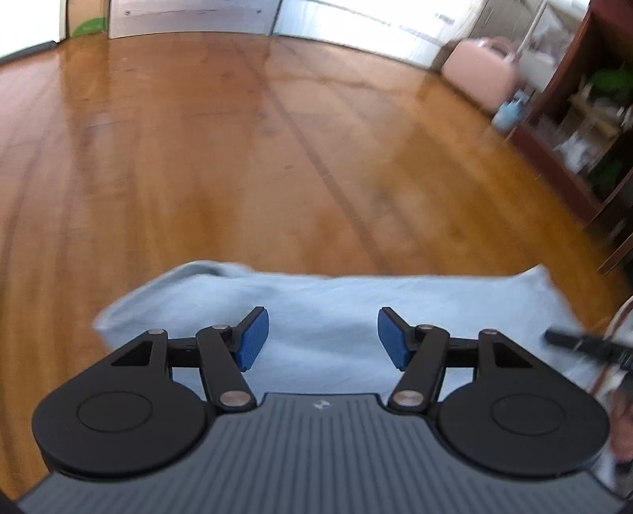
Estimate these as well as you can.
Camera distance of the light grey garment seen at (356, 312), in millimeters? It's about 194 mm away.
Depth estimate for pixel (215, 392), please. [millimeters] Estimated at 64 mm.
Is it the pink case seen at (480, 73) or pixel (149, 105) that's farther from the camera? The pink case seen at (480, 73) sits farther back.
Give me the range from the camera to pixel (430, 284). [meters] Roughly 0.231 m.
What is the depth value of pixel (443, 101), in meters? 0.664 m from the camera.
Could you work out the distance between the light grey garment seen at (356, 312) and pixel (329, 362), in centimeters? Approximately 4.1 cm.
